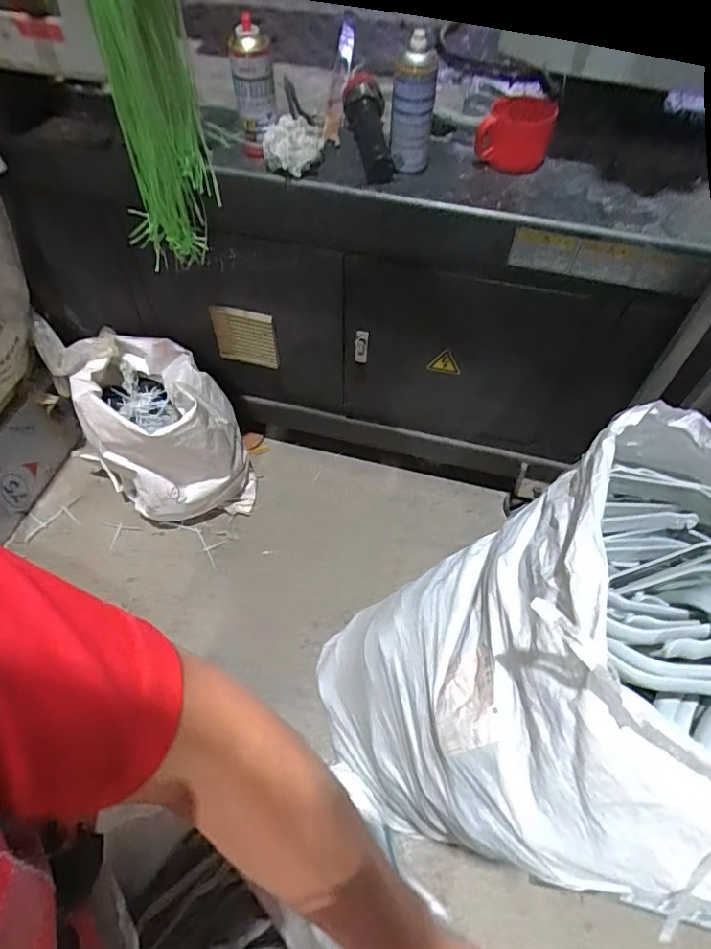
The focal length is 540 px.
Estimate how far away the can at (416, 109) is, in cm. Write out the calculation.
Edge pixels: (418, 26), (406, 174)
True span ≈ 21.7 cm
Span in pixels = √((418 − 406)² + (174 − 26)²) = 148 px
Depth = focal length × true span ÷ span in pixels = 540 × 21.7 ÷ 148 = 79.2 cm
